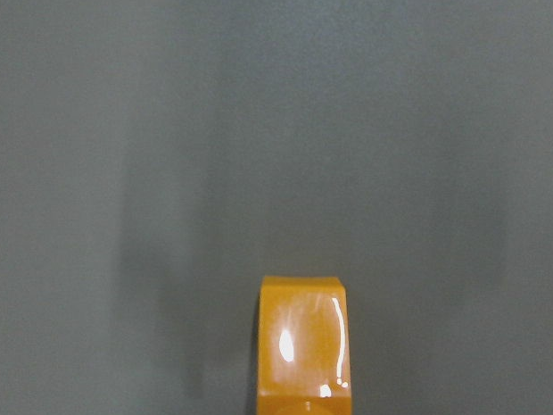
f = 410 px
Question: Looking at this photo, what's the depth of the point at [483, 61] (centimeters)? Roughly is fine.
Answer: 17 cm

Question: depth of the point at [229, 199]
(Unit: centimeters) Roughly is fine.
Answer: 17 cm

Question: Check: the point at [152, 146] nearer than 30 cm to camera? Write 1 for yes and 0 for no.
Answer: 1

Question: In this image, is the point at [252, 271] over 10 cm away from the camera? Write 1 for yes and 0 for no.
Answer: 1

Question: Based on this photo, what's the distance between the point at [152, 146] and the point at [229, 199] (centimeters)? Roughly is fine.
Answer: 4 cm

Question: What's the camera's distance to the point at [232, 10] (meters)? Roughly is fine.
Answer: 0.17 m

